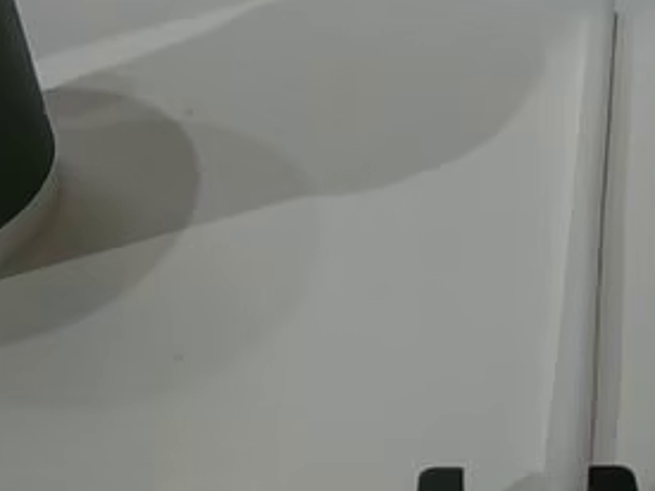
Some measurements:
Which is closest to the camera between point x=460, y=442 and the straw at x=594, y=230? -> Point x=460, y=442
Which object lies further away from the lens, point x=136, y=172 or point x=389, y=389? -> Point x=136, y=172
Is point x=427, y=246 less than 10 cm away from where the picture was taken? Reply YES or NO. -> NO
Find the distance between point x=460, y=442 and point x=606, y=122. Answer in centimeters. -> 10.9 cm
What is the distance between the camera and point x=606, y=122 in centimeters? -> 25.3 cm
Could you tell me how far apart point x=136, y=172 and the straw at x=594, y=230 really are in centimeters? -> 12.2 cm
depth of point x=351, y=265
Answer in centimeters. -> 22.8 cm
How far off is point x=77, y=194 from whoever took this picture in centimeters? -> 25.9 cm
